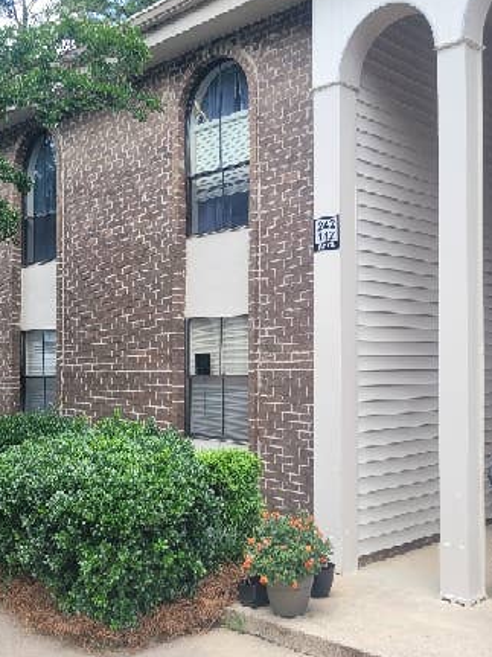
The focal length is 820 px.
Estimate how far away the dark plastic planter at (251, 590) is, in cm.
605.1
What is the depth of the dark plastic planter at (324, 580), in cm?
626.2
